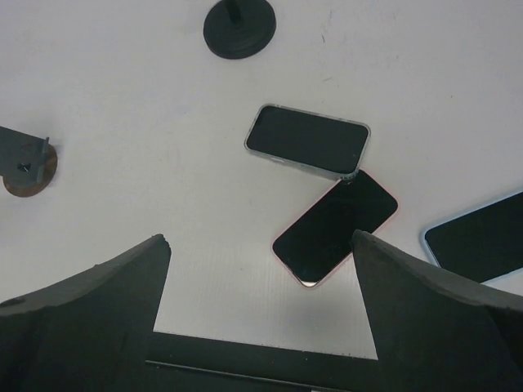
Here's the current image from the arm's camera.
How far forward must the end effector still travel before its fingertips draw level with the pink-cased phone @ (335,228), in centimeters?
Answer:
About 12.5 centimeters.
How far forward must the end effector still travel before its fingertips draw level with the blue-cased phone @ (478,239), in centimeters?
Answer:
About 9.8 centimeters.
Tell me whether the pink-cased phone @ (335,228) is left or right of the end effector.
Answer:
Right.
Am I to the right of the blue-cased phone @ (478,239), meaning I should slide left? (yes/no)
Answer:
No.
